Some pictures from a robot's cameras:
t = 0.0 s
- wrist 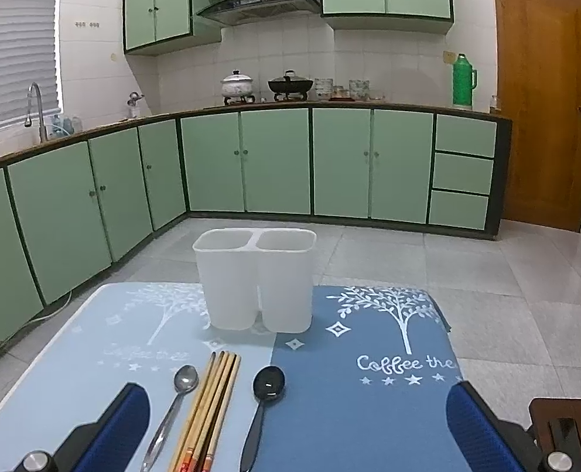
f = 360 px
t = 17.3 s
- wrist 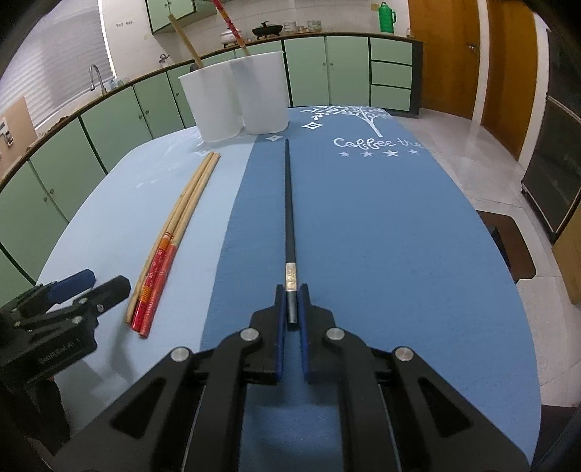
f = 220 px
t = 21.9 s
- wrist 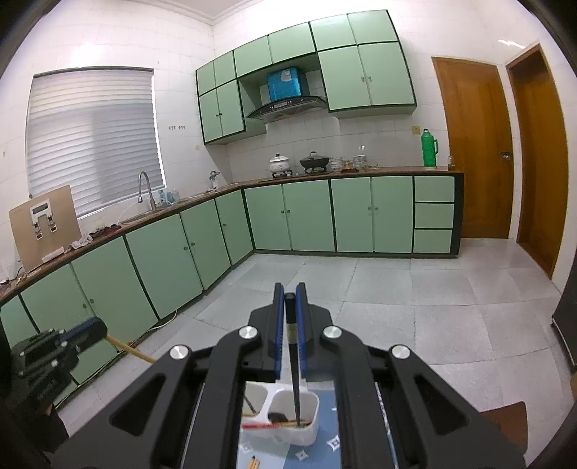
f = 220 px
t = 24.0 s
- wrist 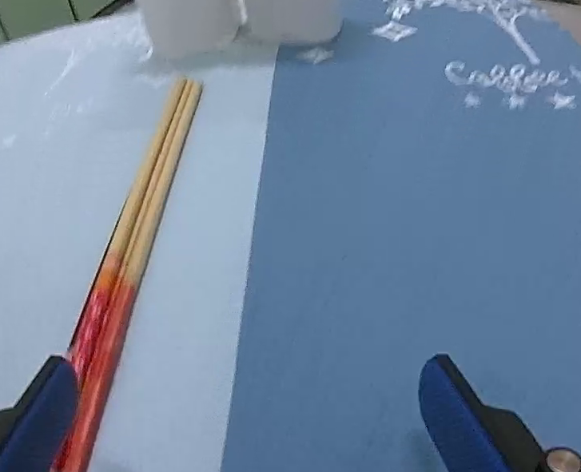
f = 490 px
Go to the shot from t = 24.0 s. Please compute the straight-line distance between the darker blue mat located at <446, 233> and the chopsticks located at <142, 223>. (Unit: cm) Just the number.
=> 12.6
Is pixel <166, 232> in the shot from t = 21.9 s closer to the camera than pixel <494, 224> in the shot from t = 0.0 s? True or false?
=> True.
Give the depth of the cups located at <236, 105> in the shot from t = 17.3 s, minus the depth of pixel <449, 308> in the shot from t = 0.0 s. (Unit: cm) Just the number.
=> -111.2
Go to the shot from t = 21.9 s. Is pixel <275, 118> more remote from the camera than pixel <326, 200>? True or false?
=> True.
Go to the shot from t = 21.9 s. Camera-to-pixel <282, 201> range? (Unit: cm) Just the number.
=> 216.2
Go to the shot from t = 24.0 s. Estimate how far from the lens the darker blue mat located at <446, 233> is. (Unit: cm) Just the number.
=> 18.6
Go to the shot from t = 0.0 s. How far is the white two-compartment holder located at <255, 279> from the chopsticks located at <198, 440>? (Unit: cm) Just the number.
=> 21.2
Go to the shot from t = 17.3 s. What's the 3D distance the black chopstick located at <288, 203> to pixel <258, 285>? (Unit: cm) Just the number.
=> 7.5
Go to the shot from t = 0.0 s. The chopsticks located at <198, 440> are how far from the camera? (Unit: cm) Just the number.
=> 30.1
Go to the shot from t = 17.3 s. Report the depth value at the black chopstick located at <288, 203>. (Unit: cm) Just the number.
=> 18.3
